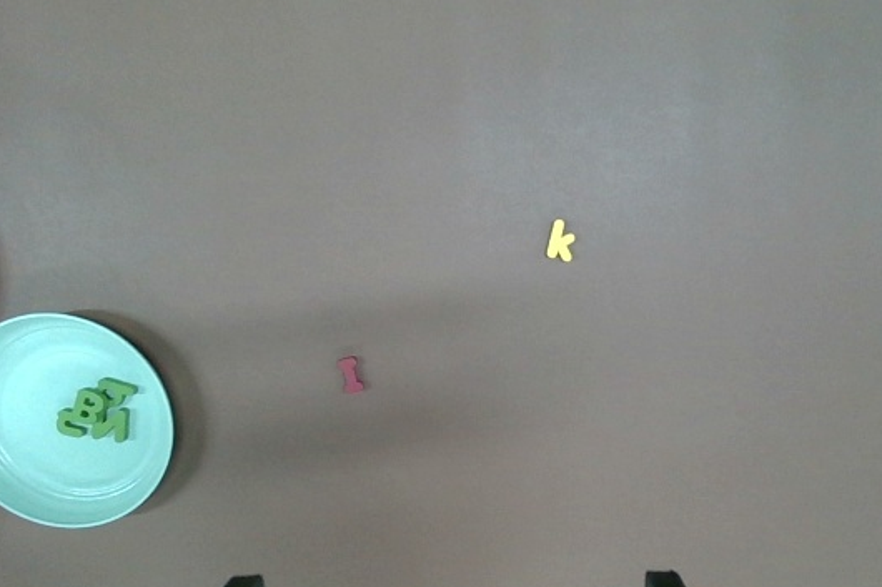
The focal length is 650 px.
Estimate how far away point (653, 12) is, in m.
0.531
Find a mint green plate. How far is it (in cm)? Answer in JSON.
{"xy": [27, 366], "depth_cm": 57.5}
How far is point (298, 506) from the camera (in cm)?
61.1
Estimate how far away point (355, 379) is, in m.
0.583
